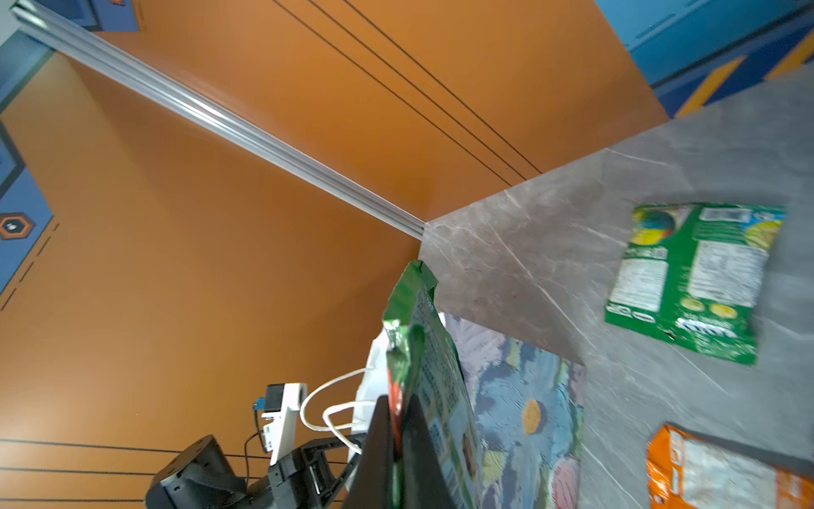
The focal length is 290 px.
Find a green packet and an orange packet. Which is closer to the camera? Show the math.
Green packet: at (685, 292), depth ~ 32.1 cm
Orange packet: at (702, 476), depth ~ 27.7 cm
Comparison: 27.7 < 32.1
Closer: orange packet
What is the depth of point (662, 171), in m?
0.41
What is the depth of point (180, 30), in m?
0.50
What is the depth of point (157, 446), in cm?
53.7
